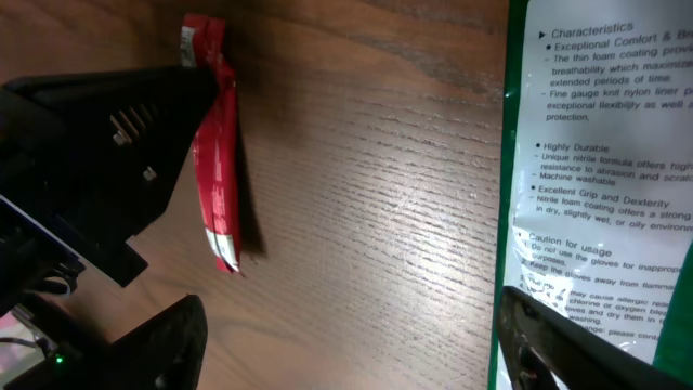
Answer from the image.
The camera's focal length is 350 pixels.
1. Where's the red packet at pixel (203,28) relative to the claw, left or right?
left
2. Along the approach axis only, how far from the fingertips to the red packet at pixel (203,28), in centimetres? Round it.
13 cm
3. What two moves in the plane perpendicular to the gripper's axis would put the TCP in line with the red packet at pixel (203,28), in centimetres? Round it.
left by 7 cm, then up by 7 cm
